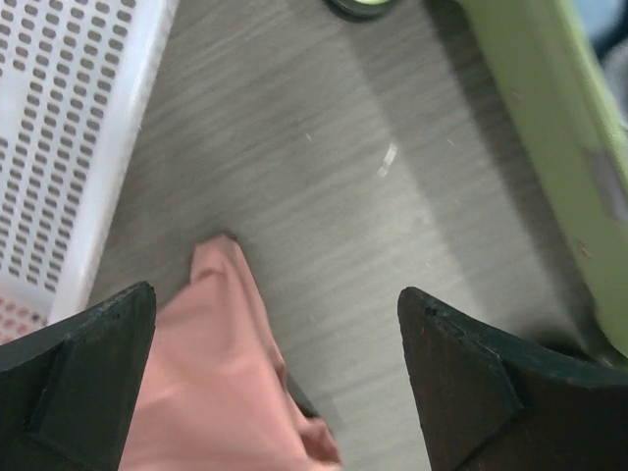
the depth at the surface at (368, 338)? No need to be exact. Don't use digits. Thirty-two centimetres
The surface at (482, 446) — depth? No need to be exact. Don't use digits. Nine centimetres
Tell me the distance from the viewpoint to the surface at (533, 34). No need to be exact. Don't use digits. Eighteen centimetres
